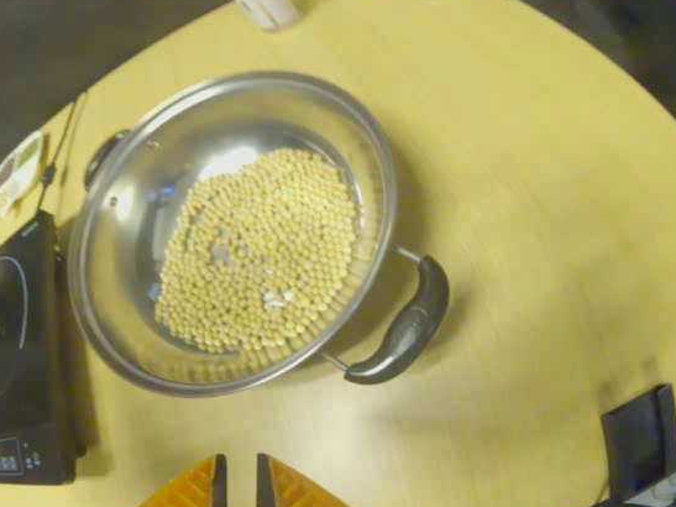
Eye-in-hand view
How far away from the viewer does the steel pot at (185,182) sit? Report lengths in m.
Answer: 0.353
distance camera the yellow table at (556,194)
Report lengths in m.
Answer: 0.270
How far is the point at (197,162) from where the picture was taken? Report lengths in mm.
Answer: 349
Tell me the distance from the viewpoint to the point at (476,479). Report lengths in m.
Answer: 0.211
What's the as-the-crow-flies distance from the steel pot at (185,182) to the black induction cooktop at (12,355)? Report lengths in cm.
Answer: 28.6
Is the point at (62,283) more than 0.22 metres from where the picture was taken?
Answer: yes
